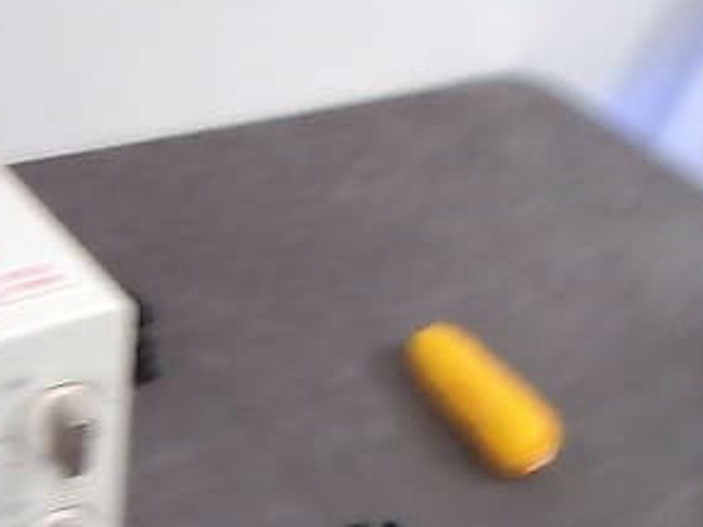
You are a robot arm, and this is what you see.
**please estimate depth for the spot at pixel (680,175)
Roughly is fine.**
43 inches

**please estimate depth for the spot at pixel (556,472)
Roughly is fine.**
28 inches

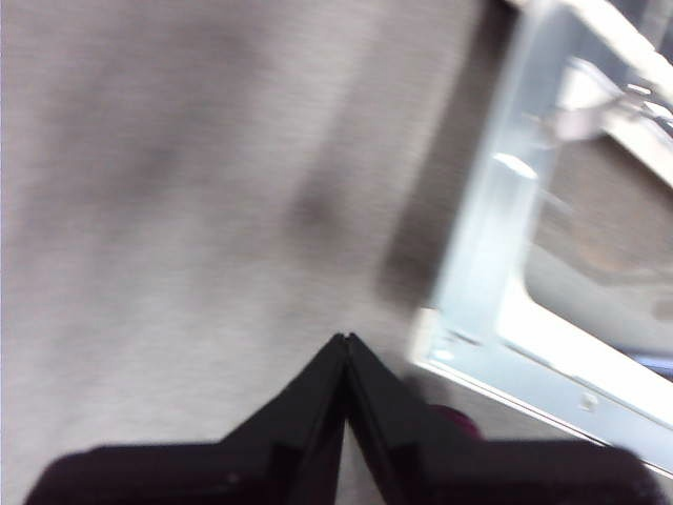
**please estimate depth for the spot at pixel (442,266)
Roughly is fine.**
9 inches

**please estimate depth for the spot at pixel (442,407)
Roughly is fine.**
8 inches

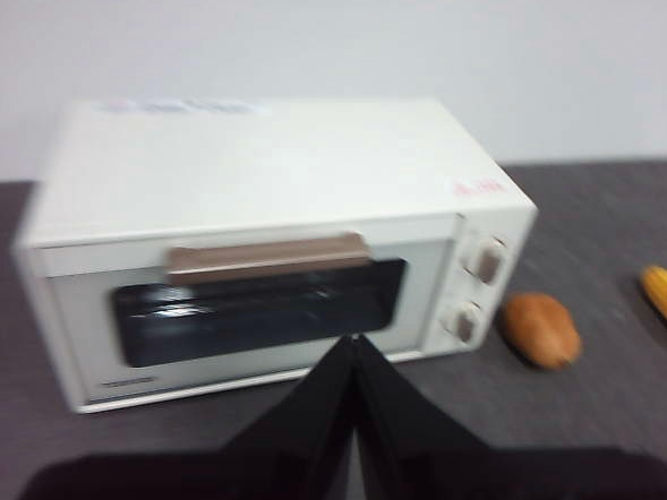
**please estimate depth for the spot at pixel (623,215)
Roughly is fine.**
31 inches

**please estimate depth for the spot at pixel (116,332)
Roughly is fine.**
15 inches

